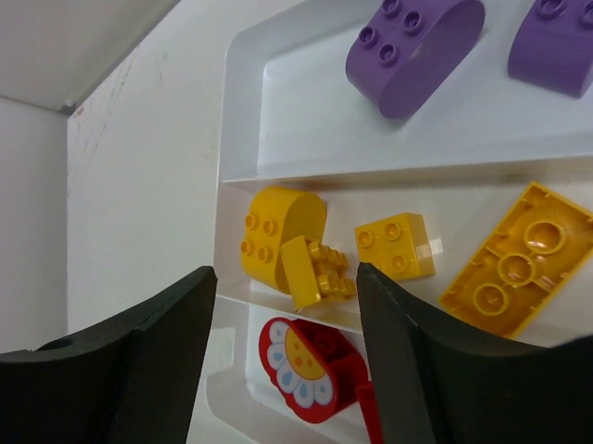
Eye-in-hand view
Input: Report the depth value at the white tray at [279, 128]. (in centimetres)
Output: about 27.0 centimetres
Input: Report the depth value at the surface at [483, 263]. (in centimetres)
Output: about 15.3 centimetres
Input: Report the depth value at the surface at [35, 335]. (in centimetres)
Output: about 56.6 centimetres
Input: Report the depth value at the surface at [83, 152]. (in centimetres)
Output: about 53.8 centimetres
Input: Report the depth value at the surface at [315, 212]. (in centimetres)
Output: about 22.5 centimetres
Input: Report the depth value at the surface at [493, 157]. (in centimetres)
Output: about 17.3 centimetres
